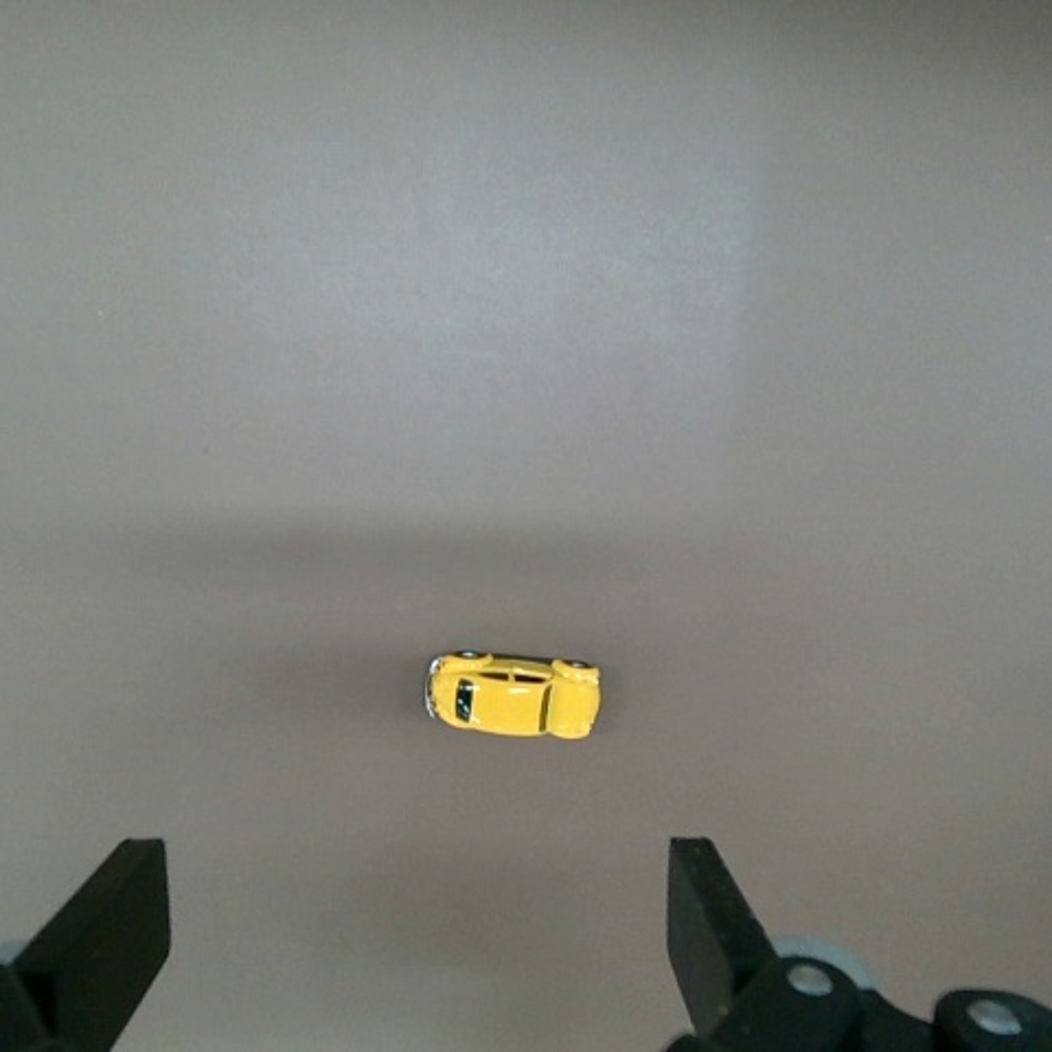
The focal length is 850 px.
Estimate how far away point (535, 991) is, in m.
0.587
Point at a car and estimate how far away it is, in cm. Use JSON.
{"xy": [511, 695], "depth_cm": 51.1}
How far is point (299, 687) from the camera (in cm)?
54.6
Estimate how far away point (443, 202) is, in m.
0.497
